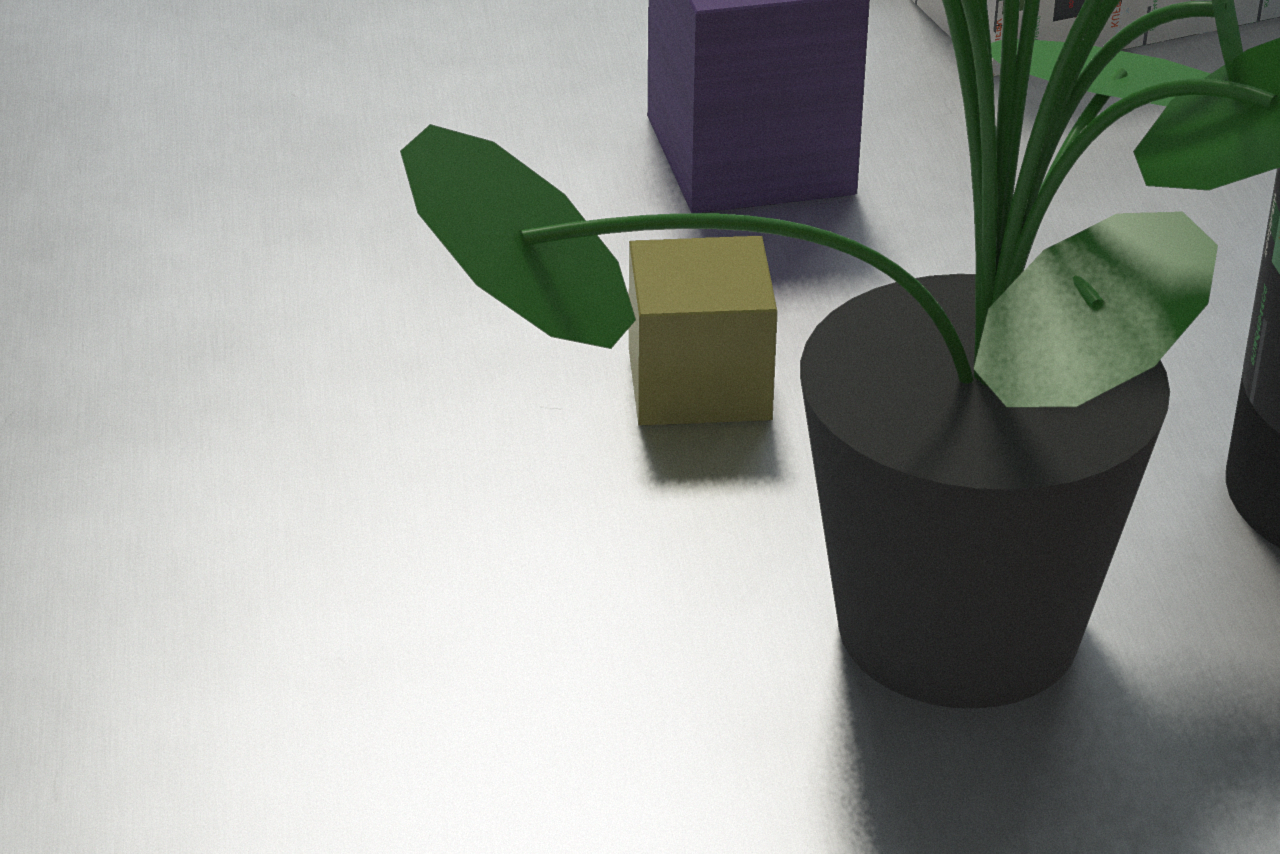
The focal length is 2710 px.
**If you measured from the camera, how much farther would the spot at pixel (256, 73) be than the spot at pixel (1237, 442)?**
224 mm.

**The cube @ (702, 330): more than 2000 mm from the lens or not?**
No.

**how far is it the spot at pixel (1237, 442) to the spot at pixel (745, 335)**
159 mm.

**How far off is the spot at pixel (745, 335) from whoever took this picture?**
872 mm.

**What's the range from the camera to the spot at pixel (225, 851)?**
736 mm.

